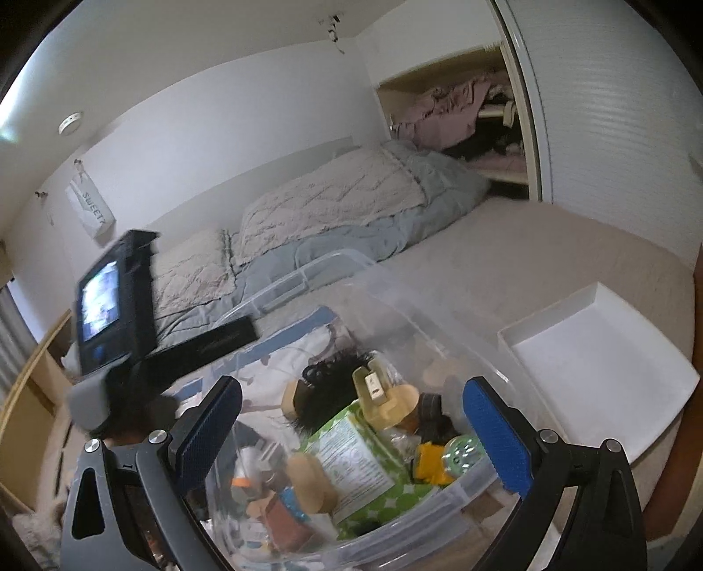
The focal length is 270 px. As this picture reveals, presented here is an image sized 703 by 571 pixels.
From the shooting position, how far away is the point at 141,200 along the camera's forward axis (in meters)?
0.856

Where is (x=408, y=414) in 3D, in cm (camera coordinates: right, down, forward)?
(7.4, 15.3, 34.7)

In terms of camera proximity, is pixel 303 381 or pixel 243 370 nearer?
pixel 303 381

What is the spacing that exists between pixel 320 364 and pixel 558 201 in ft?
2.992

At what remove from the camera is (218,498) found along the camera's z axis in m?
0.295

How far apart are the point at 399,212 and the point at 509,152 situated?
0.595m

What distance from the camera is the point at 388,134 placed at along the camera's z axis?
124.7 cm

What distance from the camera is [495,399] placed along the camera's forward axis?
0.287ft

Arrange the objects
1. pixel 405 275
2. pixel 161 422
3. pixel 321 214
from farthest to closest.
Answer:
pixel 321 214 > pixel 405 275 > pixel 161 422

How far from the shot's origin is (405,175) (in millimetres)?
882

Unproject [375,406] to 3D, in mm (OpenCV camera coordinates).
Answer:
(30, 150, 376)

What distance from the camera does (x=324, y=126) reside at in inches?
43.23

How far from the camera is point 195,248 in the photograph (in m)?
0.813

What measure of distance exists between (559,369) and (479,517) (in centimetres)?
26.6

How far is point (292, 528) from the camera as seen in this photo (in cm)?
24.7

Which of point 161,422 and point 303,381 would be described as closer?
point 161,422

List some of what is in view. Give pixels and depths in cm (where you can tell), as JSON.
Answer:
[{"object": "bed", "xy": [548, 246], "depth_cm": 58.8}, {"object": "white tray", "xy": [614, 352]}, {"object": "storage bin", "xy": [395, 308]}]

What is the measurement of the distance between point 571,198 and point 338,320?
0.844 metres
